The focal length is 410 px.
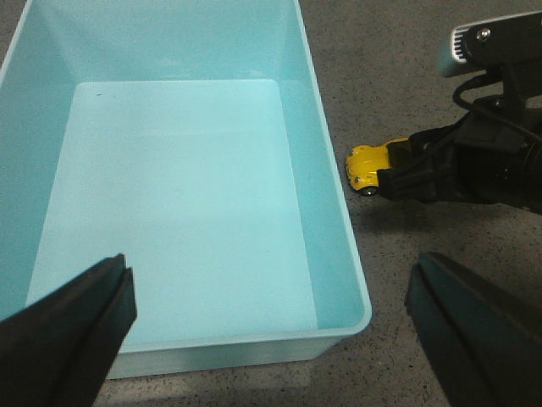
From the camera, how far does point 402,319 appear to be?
12.83 inches

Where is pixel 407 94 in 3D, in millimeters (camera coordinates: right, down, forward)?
(154, -102, 473)

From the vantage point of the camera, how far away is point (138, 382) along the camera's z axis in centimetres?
28.8

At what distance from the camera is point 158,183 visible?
1.246ft

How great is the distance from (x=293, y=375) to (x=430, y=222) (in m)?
0.182

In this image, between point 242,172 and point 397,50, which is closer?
point 242,172

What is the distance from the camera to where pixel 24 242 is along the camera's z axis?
0.316 meters

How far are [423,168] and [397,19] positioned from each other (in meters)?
0.350

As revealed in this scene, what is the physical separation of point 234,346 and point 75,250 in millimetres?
183

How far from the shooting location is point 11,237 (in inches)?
11.80

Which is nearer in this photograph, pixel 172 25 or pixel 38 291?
pixel 38 291

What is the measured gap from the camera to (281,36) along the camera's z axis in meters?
0.417

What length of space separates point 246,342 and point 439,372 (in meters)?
0.140

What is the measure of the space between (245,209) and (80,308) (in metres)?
0.291

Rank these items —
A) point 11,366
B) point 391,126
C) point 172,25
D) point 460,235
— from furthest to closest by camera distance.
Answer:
point 391,126 > point 172,25 > point 460,235 > point 11,366

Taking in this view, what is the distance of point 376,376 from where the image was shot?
11.86 inches

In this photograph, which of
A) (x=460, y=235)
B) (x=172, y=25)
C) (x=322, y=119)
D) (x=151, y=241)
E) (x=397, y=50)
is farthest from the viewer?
(x=397, y=50)

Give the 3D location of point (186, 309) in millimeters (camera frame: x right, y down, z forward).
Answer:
(-65, 95, 316)

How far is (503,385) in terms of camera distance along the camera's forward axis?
0.233 feet

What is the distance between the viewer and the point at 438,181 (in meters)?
0.281

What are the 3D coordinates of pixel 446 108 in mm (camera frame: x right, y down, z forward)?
(194, -84, 463)

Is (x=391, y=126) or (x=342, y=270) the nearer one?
(x=342, y=270)

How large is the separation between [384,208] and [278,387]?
0.181 metres
